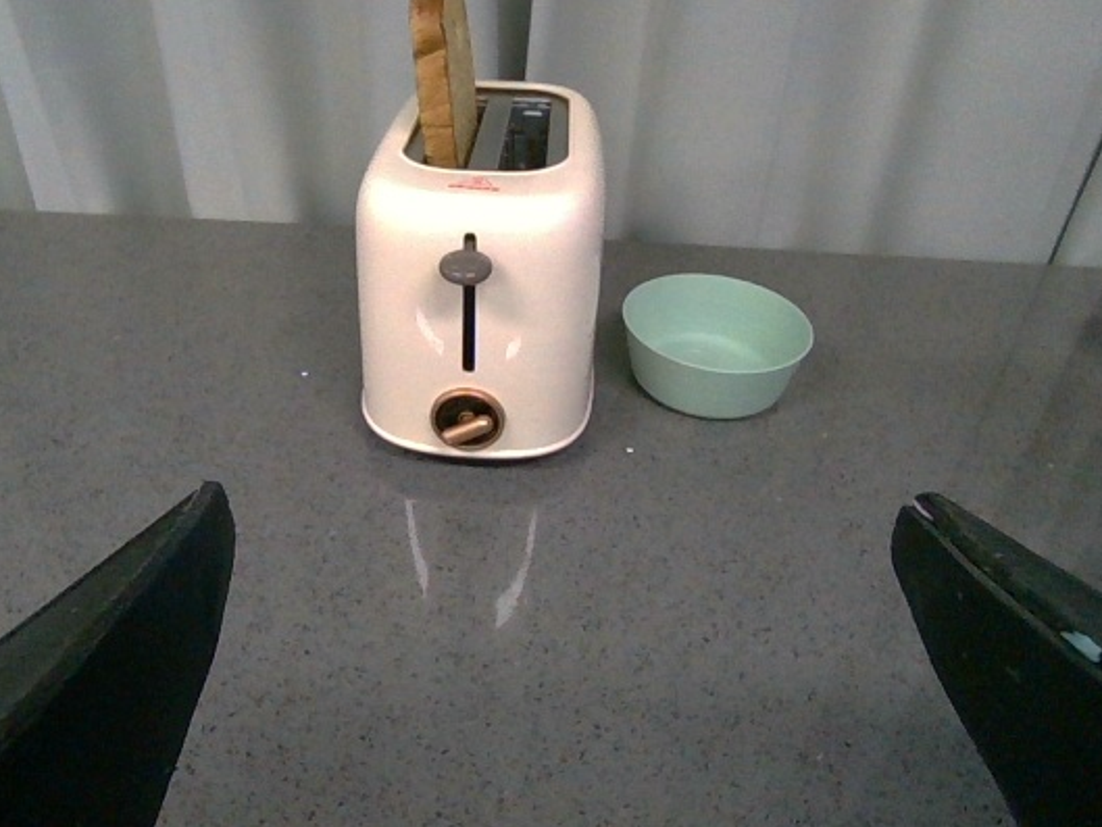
**Question:** For moving the toaster to the bread slice, state the direction in the image: up or down.
**Answer:** up

**Question:** In terms of width, is the toaster larger than 74mm? (yes/no)
**Answer:** yes

